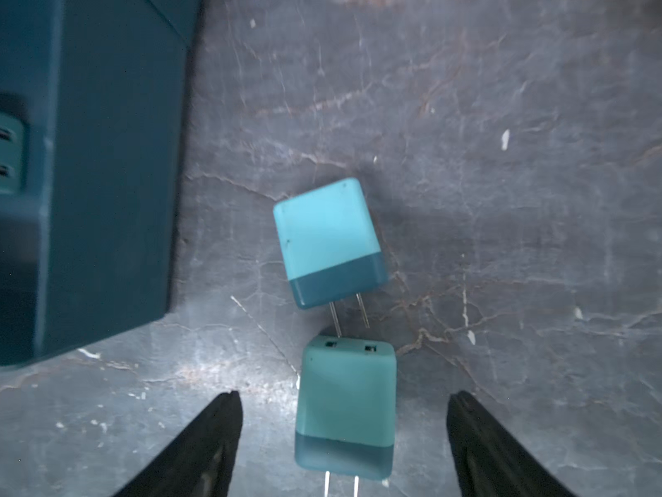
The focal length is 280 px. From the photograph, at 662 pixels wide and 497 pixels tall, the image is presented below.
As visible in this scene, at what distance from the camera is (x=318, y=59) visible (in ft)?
0.479

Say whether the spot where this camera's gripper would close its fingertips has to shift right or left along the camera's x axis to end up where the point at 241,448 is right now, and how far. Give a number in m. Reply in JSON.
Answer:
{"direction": "left", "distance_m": 0.052}

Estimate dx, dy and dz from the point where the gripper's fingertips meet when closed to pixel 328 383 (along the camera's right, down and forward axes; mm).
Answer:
(-6, 2, 19)

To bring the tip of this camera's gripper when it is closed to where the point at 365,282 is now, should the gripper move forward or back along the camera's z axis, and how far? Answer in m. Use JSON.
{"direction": "forward", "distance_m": 0.017}

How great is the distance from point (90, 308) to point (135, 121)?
7.5cm

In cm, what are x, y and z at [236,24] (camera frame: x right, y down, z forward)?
(-5.1, -11.4, 15.3)

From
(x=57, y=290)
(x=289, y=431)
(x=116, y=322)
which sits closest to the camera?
(x=57, y=290)

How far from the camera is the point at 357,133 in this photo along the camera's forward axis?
14.2 centimetres

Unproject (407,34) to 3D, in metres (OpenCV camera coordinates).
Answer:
(0.039, -0.101, 0.139)

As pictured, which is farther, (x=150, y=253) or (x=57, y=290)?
(x=150, y=253)

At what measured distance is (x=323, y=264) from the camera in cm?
11.5

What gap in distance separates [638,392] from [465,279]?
87mm

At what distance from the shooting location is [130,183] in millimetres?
126

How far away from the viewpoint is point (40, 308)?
0.317ft

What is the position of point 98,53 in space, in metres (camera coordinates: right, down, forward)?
(-0.086, -0.067, 0.106)

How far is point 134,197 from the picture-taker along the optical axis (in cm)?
12.9

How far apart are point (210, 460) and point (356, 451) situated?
0.191ft

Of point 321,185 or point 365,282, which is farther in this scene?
point 321,185

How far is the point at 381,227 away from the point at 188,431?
0.105m

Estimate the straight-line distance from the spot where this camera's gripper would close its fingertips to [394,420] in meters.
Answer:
0.030

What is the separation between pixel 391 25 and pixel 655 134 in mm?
132

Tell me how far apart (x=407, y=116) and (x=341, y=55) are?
0.046m

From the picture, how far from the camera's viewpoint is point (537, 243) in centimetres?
12.6

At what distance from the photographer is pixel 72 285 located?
0.342 feet

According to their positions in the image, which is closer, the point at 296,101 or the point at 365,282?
the point at 365,282

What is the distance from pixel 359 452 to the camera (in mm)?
110

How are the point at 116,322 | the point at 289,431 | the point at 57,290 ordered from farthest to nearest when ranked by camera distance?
the point at 289,431 → the point at 116,322 → the point at 57,290
